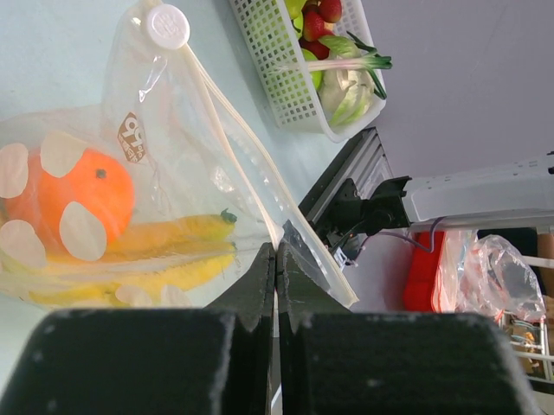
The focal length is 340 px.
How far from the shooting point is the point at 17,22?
28.6 centimetres

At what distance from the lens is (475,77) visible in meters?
0.660

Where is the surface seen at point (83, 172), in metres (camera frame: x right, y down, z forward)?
(-0.127, -0.024, 0.217)

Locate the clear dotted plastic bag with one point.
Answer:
(173,173)

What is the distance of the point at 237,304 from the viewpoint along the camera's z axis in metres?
0.083

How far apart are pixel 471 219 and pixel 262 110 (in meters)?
0.611

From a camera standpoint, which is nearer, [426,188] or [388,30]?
[426,188]

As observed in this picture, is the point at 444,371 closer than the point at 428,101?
Yes

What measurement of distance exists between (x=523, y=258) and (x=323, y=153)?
0.658 meters

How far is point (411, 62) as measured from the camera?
2.307ft

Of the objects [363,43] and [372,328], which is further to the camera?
[363,43]

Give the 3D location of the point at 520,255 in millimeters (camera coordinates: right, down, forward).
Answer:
(636, 120, 884)

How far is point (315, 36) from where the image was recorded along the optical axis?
511mm

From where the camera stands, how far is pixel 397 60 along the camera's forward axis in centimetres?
71.4

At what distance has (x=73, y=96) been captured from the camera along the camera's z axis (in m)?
0.313

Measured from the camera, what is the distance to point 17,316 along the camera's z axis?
0.875 ft

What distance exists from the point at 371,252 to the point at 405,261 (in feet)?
0.665

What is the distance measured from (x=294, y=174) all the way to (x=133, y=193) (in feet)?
1.205
